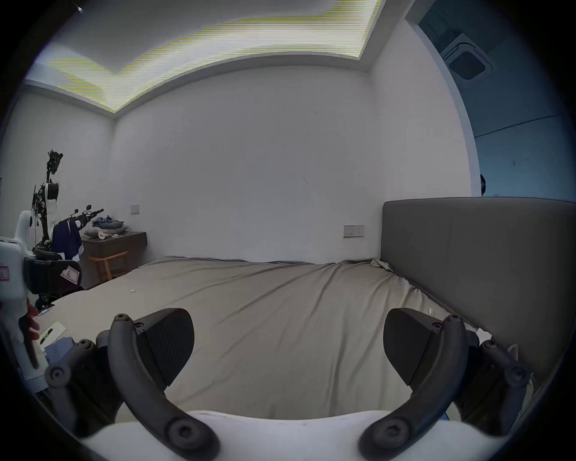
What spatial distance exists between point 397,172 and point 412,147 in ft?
0.99

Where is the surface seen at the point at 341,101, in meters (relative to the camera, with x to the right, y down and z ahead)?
(0.463, -1.112, 1.144)

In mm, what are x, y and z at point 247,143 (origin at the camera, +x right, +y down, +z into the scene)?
(-323, -702, 1242)

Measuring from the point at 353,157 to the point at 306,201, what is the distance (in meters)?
0.53

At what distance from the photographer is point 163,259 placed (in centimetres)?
127.8

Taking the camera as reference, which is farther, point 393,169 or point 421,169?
point 393,169

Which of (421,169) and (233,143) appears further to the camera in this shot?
(233,143)

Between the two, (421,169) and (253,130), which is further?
(253,130)

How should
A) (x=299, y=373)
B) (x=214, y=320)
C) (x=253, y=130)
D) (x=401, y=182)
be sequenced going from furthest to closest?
(x=253, y=130) > (x=401, y=182) > (x=214, y=320) > (x=299, y=373)

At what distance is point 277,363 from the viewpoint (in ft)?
1.28

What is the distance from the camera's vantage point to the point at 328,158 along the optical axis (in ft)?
4.03

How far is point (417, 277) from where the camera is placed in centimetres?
75.9

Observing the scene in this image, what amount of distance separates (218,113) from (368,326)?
180.3 centimetres

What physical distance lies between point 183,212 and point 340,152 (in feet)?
4.67

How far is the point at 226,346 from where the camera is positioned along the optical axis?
1.446ft

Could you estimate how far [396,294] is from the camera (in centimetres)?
71.9

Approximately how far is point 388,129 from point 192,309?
1.85 meters

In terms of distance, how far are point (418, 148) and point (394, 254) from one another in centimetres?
75.1

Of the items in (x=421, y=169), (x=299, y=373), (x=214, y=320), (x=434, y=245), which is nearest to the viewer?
(x=299, y=373)

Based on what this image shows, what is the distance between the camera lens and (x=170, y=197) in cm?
132.8

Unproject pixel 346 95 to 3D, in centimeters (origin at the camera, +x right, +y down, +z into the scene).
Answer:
(51.1, -118.4, 113.2)

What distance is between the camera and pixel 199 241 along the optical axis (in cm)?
137.1

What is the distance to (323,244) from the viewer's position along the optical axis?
1.32m
